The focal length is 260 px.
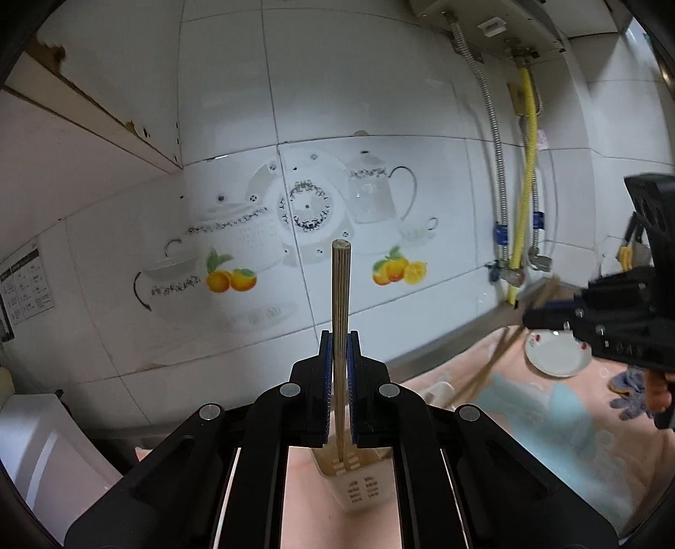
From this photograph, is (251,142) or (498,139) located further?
(498,139)

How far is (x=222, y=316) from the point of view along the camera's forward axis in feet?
1.03

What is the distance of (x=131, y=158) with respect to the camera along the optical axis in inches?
5.70

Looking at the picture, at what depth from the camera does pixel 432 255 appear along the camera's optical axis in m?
0.41

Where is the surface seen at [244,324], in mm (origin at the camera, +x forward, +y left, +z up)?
(328, 128, -69)

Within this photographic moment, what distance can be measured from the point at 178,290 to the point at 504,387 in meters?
0.59

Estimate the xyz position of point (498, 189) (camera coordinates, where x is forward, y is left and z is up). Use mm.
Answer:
(402, -295, 156)

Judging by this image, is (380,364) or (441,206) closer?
(380,364)

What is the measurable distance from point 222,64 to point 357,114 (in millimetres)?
205

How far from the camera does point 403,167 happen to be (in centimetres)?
35.9

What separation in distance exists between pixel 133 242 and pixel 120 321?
0.378 feet

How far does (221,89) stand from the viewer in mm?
246

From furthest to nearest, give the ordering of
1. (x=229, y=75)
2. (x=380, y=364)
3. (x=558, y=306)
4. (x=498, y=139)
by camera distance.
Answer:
(x=498, y=139)
(x=229, y=75)
(x=558, y=306)
(x=380, y=364)

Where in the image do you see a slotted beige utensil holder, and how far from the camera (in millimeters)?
(356,485), 219 millimeters

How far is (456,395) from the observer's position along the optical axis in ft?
1.43

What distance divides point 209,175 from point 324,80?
20.2cm

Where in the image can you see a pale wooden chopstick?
[341,287]

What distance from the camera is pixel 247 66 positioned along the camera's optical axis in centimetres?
24.8

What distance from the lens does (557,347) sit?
0.44 m
